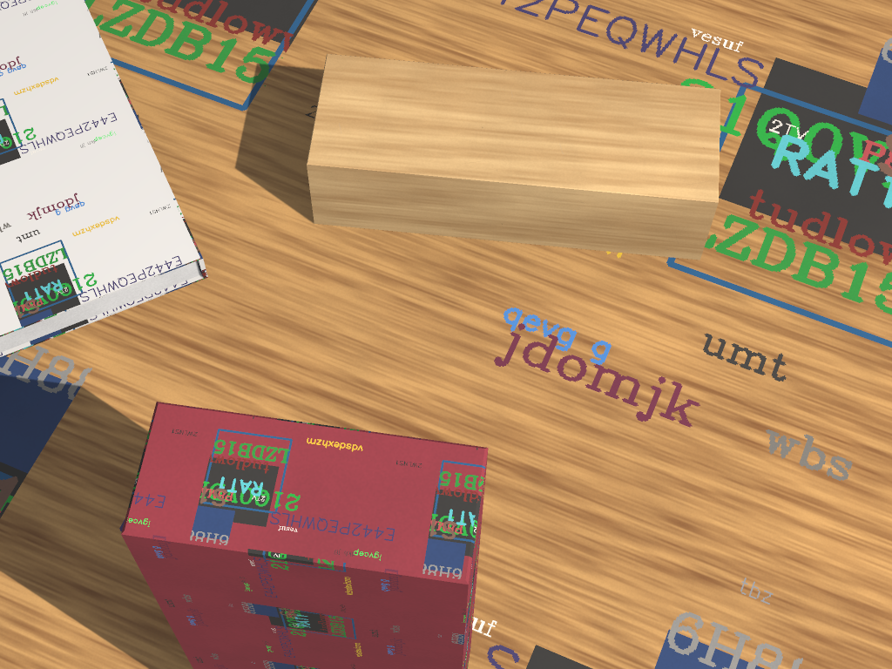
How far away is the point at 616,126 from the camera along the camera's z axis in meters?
0.598

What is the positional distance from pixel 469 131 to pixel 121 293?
159 millimetres

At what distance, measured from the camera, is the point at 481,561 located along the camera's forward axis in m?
0.557

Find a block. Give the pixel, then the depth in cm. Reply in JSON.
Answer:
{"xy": [515, 156], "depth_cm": 59.1}

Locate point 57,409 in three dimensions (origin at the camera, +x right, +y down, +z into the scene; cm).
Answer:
(-15.7, 3.0, 58.5)

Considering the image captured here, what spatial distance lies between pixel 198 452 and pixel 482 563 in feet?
0.679

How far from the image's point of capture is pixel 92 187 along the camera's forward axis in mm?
616

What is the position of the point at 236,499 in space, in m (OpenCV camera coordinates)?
(-0.053, 0.042, 0.367)

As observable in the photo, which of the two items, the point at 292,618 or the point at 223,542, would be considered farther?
the point at 292,618

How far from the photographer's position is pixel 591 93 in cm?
60.6

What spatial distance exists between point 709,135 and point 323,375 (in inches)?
7.35

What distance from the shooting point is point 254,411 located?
586 millimetres

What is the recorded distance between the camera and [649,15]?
685 mm

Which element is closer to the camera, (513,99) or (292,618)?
(292,618)

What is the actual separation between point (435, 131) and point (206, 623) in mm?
249

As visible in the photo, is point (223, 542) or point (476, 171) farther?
point (476, 171)

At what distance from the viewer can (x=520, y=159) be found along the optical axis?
1.936ft

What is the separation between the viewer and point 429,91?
0.606 m
